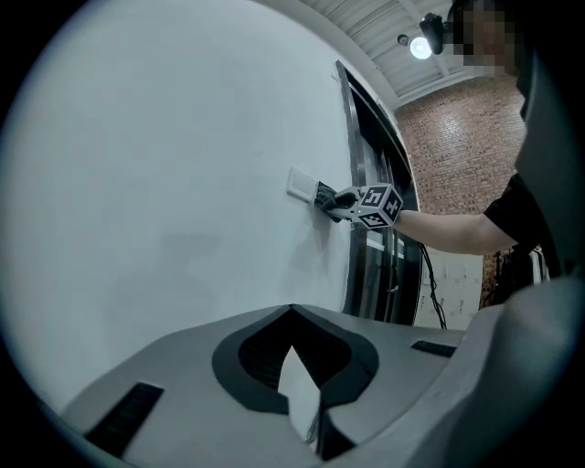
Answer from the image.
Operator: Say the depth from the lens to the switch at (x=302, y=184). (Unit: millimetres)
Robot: approximately 387 millimetres
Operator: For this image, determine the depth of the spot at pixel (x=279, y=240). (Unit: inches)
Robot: approximately 13.1 inches
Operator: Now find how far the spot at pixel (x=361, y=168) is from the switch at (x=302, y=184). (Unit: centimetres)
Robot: approximately 35.5 centimetres
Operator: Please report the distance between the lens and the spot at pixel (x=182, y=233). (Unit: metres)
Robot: approximately 0.221 metres
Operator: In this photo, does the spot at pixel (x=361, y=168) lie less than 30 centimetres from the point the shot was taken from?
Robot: no
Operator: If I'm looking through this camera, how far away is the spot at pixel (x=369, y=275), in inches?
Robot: approximately 36.0 inches
